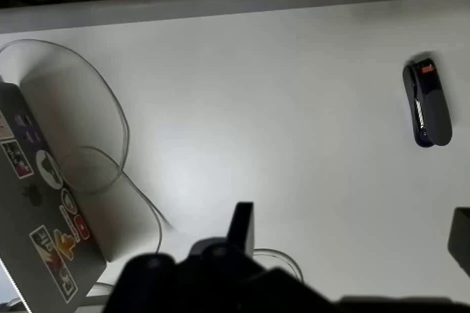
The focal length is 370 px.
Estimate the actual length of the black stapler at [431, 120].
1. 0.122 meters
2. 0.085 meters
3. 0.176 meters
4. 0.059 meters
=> 1.
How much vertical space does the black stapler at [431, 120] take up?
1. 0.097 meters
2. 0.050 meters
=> 2.
